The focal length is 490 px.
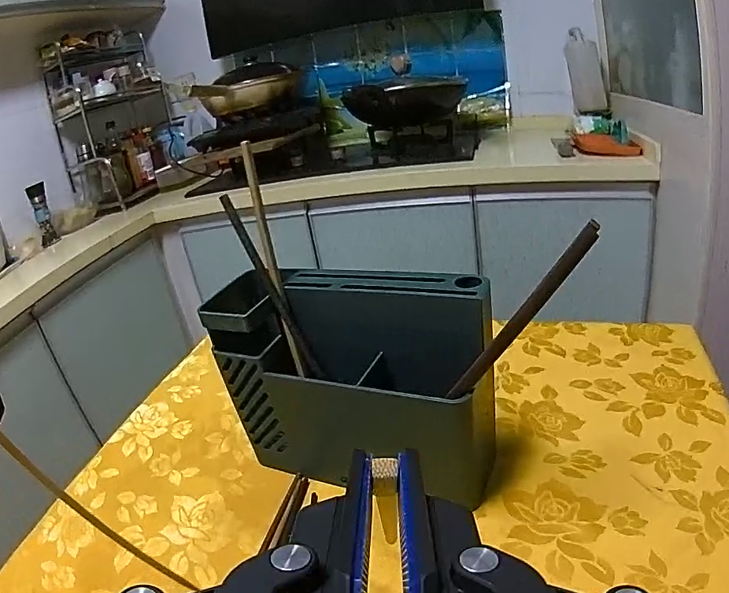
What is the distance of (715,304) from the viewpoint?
64.5 cm

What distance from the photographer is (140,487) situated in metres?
0.418

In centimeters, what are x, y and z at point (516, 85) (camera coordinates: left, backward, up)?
(-44.9, -132.6, 65.1)

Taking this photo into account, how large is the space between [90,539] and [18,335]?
614mm

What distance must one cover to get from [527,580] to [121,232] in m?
1.191

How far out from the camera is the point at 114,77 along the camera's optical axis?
4.339 ft

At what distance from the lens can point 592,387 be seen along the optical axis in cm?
43.8

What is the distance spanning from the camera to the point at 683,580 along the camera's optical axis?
23.2 centimetres

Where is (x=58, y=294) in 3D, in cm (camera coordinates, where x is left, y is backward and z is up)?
(65.0, -88.5, 2.0)

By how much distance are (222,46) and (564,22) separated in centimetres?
104.3

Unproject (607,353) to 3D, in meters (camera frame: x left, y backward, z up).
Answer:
(-0.267, -0.484, -0.058)

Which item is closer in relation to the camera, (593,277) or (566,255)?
(566,255)

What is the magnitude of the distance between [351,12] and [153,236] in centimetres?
83.2

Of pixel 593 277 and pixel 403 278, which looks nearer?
pixel 403 278

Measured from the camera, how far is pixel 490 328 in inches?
12.38

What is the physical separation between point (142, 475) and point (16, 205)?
1125 millimetres

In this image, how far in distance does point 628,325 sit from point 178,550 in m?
0.535

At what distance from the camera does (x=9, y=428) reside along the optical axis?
72.9 cm

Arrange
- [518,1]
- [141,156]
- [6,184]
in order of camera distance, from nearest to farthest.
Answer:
[6,184], [518,1], [141,156]

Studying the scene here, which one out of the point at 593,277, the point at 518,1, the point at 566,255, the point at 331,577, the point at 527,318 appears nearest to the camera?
the point at 331,577

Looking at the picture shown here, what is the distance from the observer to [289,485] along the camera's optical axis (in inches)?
15.61

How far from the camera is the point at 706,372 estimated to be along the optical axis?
1.362 feet

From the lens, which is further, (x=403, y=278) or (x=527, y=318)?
(x=403, y=278)
